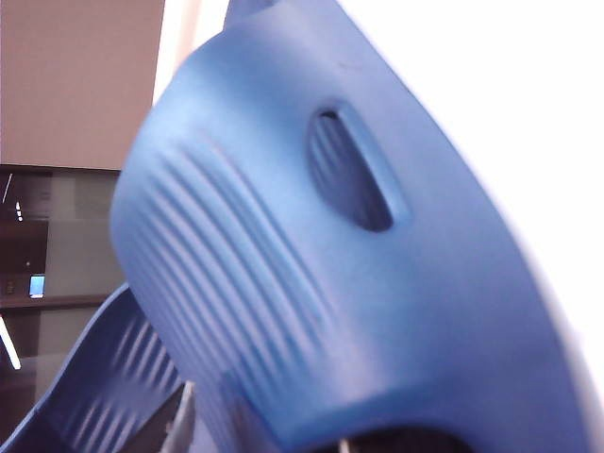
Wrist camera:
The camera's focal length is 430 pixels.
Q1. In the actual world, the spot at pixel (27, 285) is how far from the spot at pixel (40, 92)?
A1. 2.20 m.

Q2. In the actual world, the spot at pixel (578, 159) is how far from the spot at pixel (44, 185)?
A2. 3.02 m.

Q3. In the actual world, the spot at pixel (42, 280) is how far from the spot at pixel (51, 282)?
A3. 0.04 m.

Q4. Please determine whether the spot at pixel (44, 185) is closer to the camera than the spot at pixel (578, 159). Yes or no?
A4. No.

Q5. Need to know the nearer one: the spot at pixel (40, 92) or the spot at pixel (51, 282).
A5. The spot at pixel (40, 92).

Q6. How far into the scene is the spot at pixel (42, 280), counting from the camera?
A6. 2.38 m.

